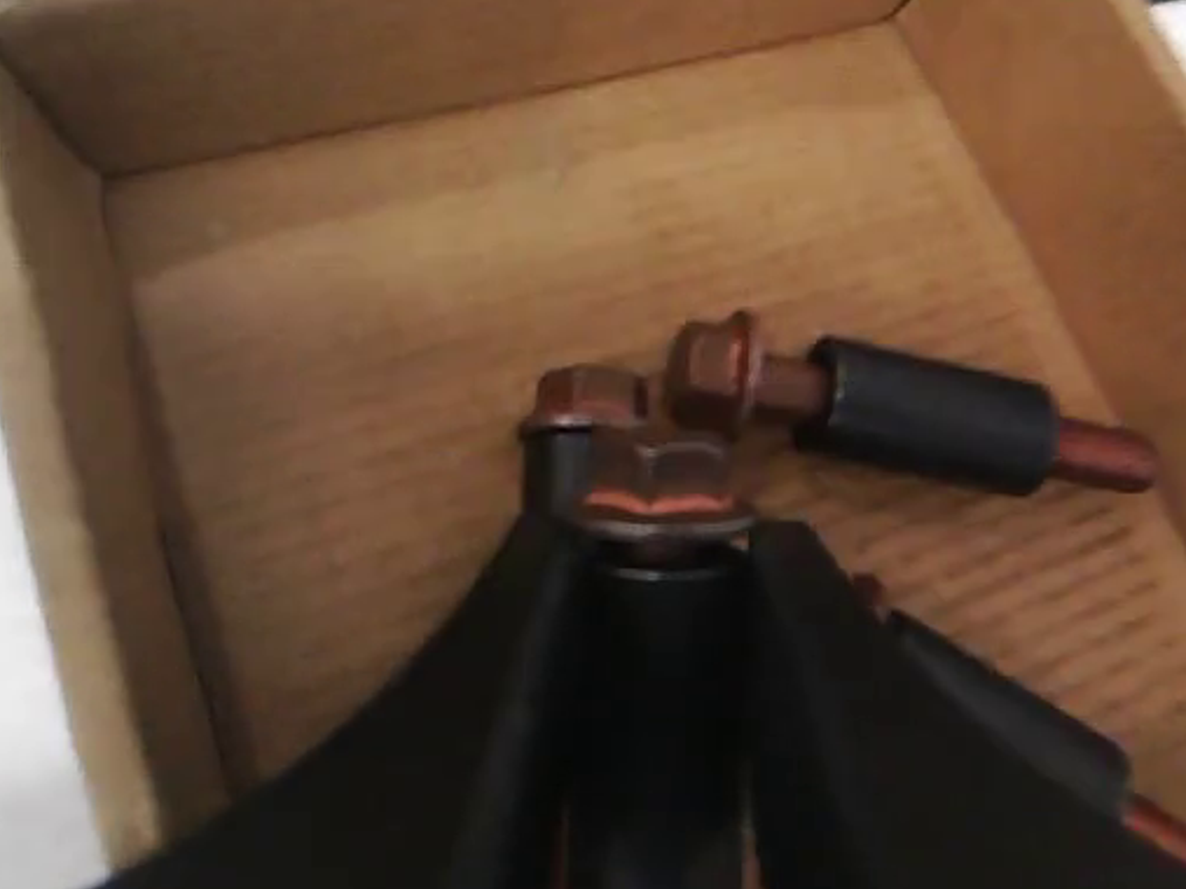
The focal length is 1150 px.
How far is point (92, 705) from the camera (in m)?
0.10
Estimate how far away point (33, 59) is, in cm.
13.6
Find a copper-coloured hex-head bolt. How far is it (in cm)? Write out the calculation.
Position in the image: (583, 396)
Edge pixels: (537, 399), (647, 394)
Apparent size = √((647 - 537)² + (399 - 394)²) = 110 px
Actual size ≈ 1.5 cm
Depth = focal length · actual size / apparent size = 1150 · 1.5 / 110 = 15.7 cm
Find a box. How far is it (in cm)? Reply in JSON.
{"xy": [302, 185], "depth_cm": 16.9}
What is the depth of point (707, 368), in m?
0.16
